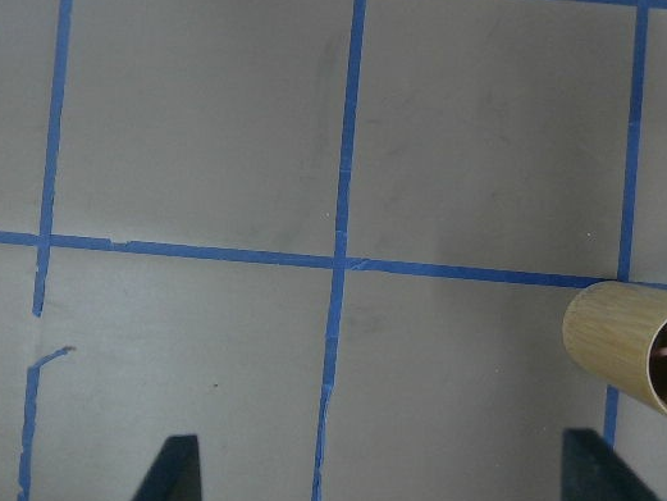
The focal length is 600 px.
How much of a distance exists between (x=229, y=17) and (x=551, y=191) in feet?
1.002

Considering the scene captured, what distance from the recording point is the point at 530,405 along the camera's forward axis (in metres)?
0.504

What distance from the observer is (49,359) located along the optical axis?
1.640ft

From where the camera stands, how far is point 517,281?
1.642ft

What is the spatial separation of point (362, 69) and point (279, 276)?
186mm

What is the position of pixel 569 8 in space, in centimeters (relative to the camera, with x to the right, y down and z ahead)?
(19.7, -20.3, 49.2)

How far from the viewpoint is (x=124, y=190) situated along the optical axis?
19.48 inches

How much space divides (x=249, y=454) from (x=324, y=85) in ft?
1.032

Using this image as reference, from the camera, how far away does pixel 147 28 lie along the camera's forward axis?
1.607 ft

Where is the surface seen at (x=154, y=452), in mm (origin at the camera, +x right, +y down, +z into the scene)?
(-150, 169, 504)

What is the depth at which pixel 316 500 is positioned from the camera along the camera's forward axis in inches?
19.92

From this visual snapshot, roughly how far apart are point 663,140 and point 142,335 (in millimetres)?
466

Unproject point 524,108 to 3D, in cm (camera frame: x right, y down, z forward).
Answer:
(16.0, -11.9, 49.5)

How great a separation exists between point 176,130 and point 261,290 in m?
0.151

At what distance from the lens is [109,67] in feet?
1.610

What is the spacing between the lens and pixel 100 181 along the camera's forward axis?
49.4 centimetres

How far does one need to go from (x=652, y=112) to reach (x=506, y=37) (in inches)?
5.43

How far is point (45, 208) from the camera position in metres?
0.494
